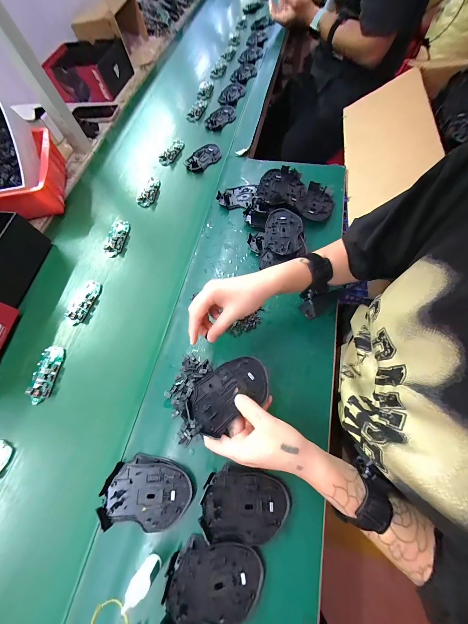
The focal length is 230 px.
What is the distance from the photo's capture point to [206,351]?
1.332ft

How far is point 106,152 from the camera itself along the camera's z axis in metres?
0.793

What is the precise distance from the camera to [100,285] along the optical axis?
494 mm

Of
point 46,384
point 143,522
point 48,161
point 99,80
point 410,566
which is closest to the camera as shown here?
point 410,566

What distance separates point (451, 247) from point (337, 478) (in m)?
0.265

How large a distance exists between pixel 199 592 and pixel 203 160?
32.17 inches

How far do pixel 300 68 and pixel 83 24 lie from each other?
874 millimetres

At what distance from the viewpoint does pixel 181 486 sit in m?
0.323

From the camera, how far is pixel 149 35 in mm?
945

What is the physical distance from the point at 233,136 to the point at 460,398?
794 millimetres

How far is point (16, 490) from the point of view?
35.4cm

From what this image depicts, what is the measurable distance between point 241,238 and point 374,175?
649 mm

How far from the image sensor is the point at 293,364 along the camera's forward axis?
0.404 meters

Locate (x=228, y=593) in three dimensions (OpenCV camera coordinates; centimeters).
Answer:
(-0.6, 33.9, 27.8)

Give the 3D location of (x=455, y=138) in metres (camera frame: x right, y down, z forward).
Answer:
(0.529, -0.415, 0.551)

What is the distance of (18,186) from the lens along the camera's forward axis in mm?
498

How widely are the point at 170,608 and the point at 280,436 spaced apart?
0.765 feet

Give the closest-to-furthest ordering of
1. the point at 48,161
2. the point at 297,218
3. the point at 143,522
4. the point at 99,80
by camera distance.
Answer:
the point at 143,522
the point at 297,218
the point at 48,161
the point at 99,80

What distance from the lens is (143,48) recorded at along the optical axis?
0.909 m

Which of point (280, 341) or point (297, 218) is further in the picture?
point (297, 218)

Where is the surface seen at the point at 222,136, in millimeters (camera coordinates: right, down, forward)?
(-36, -521, 686)

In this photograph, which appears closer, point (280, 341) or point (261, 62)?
point (280, 341)

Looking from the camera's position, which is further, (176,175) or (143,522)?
(176,175)
